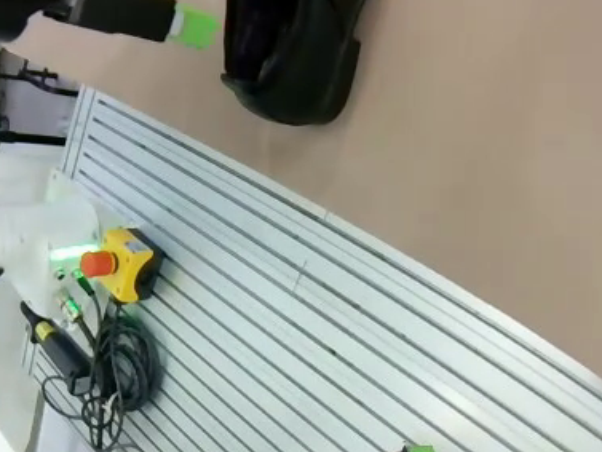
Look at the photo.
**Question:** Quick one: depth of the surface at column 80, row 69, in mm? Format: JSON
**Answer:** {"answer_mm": 673}

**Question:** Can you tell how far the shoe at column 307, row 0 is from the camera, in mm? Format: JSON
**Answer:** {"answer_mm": 385}

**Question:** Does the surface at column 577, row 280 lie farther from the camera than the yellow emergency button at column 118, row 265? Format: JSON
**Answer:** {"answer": false}

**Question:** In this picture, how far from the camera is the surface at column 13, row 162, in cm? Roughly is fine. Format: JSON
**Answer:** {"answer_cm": 186}

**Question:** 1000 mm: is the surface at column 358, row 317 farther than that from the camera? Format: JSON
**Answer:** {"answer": false}

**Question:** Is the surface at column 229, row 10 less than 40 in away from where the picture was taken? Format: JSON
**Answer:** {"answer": true}

